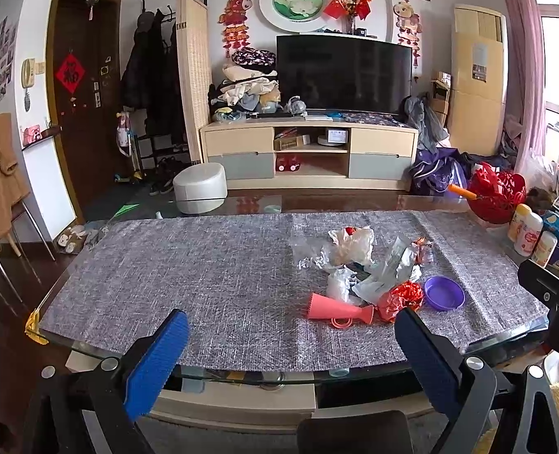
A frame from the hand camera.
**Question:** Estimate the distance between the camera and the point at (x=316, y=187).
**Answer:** 174.8 cm

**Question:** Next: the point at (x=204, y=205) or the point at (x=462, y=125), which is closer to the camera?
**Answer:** the point at (x=204, y=205)

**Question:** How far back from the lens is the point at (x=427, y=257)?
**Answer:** 42.3 cm

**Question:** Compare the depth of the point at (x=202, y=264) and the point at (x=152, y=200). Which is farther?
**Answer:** the point at (x=152, y=200)

